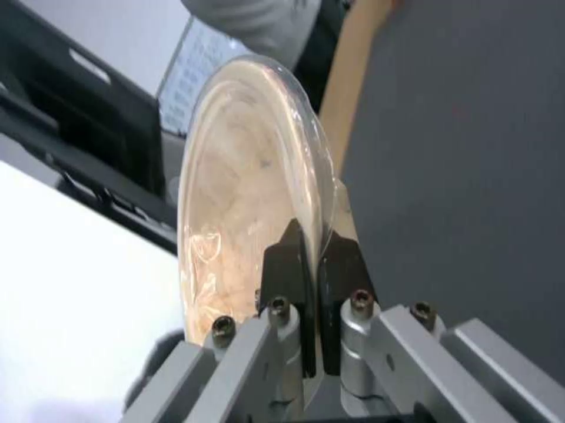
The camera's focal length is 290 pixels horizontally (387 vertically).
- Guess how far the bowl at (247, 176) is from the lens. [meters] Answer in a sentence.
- It's 0.185 m away.
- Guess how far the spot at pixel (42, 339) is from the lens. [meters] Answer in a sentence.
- It's 0.540 m away.
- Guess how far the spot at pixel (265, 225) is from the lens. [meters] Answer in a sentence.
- It's 0.183 m away.
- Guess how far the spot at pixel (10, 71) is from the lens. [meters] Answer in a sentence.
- It's 0.704 m away.
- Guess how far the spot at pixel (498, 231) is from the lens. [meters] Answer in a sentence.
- It's 0.237 m away.
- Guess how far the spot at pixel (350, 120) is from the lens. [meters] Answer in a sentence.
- It's 0.652 m away.
